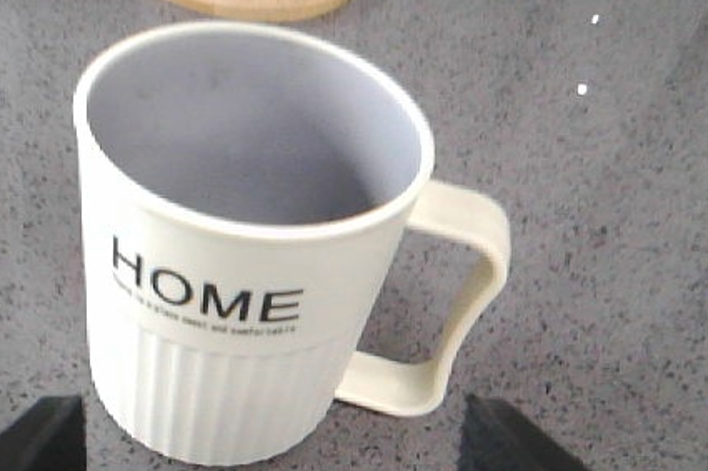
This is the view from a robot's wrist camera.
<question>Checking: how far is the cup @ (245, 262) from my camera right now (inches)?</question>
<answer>The cup @ (245, 262) sits about 6.6 inches away.</answer>
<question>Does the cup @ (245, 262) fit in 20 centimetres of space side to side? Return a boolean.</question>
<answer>true</answer>
